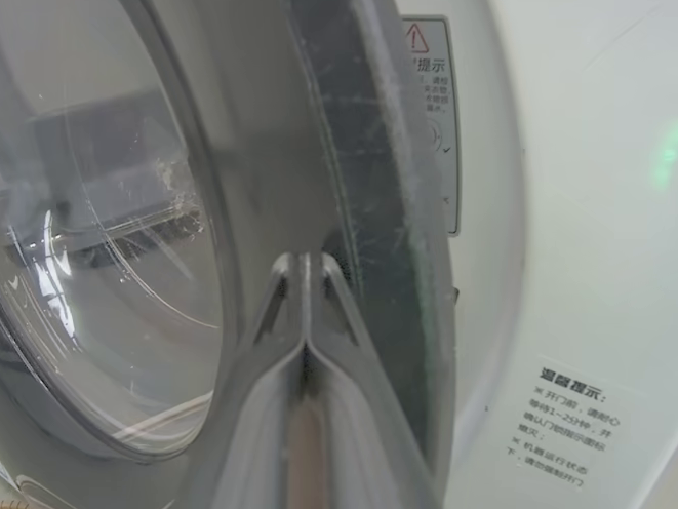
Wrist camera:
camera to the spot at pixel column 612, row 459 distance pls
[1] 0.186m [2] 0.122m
[1] 0.186m
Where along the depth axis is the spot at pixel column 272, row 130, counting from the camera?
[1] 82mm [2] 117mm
[2] 117mm
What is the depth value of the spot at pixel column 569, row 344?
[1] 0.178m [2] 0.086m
[1] 0.178m
